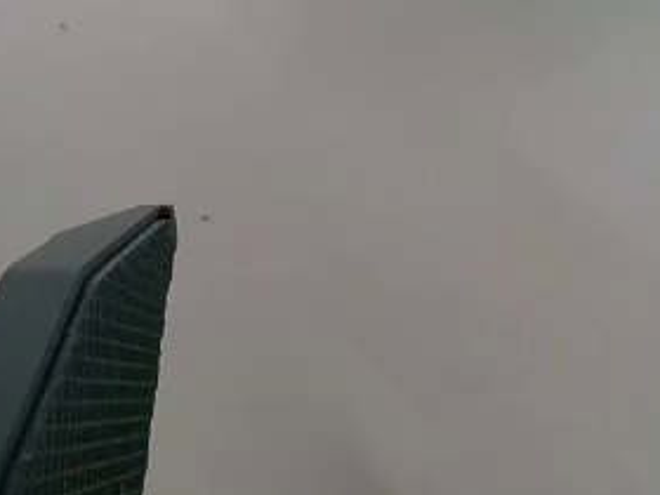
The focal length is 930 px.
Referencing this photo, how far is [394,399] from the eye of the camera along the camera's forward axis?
163 mm

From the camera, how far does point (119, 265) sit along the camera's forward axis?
3.29 inches

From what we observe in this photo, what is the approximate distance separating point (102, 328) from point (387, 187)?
0.430ft

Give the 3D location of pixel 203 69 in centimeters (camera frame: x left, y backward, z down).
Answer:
(3.2, -23.2, -4.5)

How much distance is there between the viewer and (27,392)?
66 mm

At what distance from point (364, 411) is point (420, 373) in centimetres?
1.4

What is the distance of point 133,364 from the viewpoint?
3.48 inches

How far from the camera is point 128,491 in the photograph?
8.7 cm

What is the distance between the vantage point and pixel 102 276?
79mm

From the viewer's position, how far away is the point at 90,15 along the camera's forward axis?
9.76 inches

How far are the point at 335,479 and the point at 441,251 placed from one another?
0.059 metres

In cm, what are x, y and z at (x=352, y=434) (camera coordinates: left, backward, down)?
(-0.4, -15.6, 3.1)

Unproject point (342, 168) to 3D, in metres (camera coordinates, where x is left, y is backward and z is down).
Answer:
(-0.003, -0.208, -0.018)

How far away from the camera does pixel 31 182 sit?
20.1cm

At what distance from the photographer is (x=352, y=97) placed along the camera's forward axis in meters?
0.226
